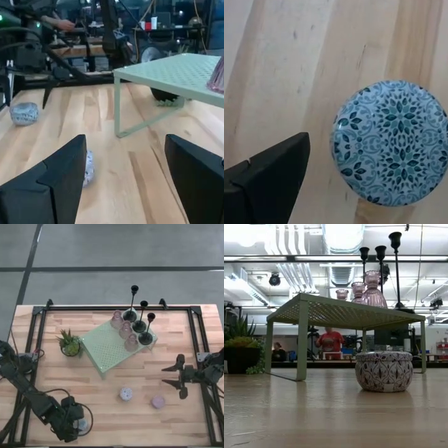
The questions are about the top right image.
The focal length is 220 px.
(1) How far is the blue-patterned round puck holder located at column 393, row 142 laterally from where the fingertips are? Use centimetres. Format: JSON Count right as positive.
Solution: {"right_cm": 0.3}
